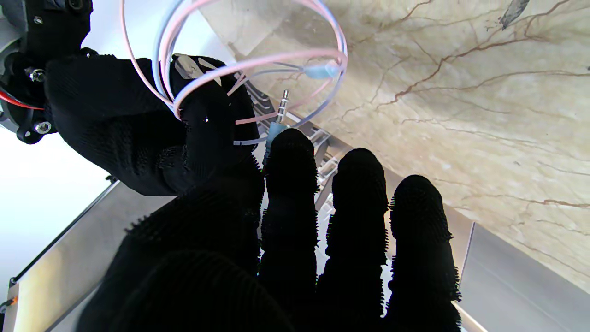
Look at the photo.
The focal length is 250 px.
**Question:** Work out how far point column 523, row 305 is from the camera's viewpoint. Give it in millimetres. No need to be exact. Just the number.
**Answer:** 347

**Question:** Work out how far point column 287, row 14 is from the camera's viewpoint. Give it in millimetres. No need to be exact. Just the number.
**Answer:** 356

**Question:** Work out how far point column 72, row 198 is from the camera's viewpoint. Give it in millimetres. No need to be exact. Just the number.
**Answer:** 903

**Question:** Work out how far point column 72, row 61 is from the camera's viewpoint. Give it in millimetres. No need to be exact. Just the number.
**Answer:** 107

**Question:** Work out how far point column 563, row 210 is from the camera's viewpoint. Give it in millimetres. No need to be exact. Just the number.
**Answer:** 234

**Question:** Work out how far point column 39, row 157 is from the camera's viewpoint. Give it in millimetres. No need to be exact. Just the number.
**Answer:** 787

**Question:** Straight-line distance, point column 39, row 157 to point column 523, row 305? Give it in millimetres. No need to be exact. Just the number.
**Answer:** 1225

